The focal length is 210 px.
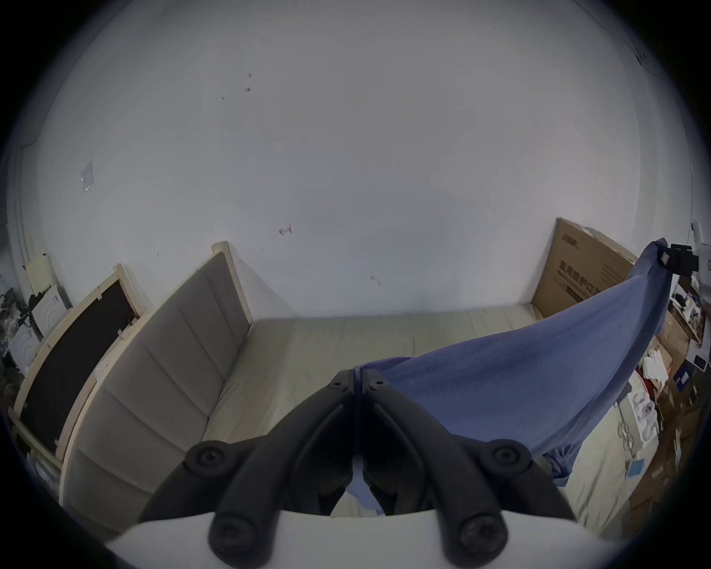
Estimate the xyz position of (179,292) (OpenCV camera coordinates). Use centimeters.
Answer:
(-51.0, 2.1, 47.1)

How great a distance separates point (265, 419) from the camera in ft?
1.664

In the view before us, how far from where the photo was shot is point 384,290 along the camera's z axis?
0.876 m

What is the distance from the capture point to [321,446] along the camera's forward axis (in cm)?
5.9

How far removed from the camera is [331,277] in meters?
0.838

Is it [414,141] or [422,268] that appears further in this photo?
[422,268]

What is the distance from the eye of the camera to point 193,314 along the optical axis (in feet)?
1.677

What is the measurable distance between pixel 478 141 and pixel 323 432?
0.875 meters

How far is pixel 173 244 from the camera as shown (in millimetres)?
720

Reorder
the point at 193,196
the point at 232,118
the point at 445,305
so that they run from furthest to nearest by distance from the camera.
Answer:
the point at 445,305 > the point at 193,196 > the point at 232,118

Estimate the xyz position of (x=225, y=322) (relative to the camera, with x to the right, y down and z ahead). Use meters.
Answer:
(-0.484, 0.137, 0.679)

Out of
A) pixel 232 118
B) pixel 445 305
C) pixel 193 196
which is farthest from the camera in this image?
pixel 445 305

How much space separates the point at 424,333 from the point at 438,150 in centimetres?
68.8

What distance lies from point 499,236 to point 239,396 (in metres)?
1.168

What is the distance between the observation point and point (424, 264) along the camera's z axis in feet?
2.670

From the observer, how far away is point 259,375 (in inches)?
25.61

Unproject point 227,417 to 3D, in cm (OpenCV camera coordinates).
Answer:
(-40.2, 41.5, 49.6)

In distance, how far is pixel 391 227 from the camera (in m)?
0.736

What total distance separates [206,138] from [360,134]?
0.564 metres

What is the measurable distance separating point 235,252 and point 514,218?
1.177m

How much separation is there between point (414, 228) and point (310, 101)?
578mm

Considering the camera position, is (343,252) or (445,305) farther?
(445,305)

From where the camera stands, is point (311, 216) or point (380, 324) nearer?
point (311, 216)
